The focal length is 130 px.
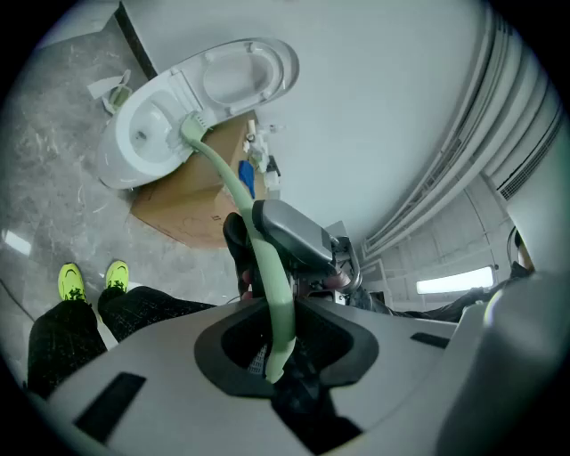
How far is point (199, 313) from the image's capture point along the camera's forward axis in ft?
0.224

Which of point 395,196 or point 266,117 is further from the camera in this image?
point 395,196

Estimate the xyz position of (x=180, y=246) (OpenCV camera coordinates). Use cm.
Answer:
(-79.8, 12.8, 88.7)

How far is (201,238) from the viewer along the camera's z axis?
848 mm

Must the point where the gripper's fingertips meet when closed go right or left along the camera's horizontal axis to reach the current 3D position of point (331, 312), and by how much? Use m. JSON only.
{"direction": "right", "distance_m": 0.022}

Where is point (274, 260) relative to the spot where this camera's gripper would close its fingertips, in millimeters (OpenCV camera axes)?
(-15, -29, -5)

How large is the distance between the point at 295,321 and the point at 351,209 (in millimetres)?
2303

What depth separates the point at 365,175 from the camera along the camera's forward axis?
1.449 m

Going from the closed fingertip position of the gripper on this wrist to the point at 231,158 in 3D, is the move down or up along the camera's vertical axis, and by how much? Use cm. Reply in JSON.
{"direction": "up", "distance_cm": 36.3}

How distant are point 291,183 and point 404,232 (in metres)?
2.285

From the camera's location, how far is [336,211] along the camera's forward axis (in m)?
2.077

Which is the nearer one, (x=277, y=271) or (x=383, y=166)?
(x=277, y=271)

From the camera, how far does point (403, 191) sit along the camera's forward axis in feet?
5.650

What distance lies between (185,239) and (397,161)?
231.0cm

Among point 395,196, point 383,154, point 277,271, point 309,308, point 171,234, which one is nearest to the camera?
point 309,308

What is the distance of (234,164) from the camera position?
540mm

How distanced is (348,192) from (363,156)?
0.575 metres

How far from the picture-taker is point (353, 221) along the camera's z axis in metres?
2.418

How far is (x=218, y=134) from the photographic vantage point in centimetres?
66.8

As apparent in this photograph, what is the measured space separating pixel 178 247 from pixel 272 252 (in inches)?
43.43

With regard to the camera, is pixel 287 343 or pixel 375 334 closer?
pixel 375 334

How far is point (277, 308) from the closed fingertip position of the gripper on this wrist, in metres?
0.023

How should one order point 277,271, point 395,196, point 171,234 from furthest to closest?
point 395,196, point 171,234, point 277,271

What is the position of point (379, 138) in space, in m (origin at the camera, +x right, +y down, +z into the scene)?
(0.957, -0.913, 1.025)

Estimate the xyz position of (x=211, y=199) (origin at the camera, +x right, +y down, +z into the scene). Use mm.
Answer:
(-296, -126, 506)

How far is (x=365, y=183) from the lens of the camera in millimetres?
1567

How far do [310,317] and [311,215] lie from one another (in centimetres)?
209.1
